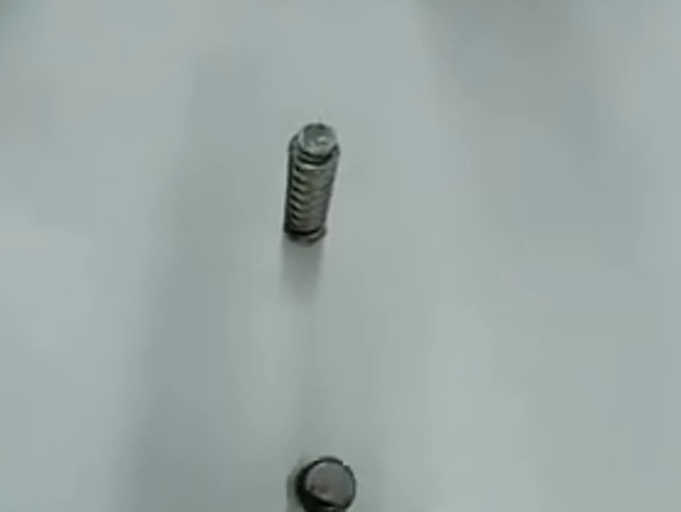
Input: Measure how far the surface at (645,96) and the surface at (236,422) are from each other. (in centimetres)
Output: 30.0 centimetres
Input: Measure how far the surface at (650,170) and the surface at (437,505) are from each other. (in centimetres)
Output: 21.2 centimetres
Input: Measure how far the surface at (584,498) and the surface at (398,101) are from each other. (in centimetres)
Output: 19.3 centimetres
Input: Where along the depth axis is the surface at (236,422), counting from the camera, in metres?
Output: 0.170 metres
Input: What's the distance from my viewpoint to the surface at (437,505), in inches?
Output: 6.5 inches
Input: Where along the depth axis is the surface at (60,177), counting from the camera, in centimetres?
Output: 20.2 centimetres
